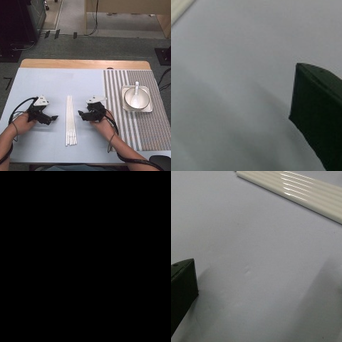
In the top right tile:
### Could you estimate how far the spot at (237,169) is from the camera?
About 0.109 meters.

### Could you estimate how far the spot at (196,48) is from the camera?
About 0.133 meters.

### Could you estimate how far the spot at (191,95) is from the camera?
About 0.121 meters.

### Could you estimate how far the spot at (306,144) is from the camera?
About 0.117 meters.

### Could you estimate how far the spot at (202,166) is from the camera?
About 0.108 meters.

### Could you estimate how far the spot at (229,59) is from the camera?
About 0.132 meters.

